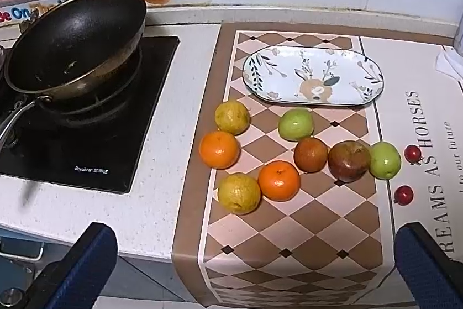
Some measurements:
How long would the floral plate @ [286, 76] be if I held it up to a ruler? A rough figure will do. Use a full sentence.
The real-world length of the floral plate @ [286, 76] comes to approximately 0.28 m.

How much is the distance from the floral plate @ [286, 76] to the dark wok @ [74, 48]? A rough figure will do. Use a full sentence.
The direct distance between the floral plate @ [286, 76] and the dark wok @ [74, 48] works out to 0.46 m.

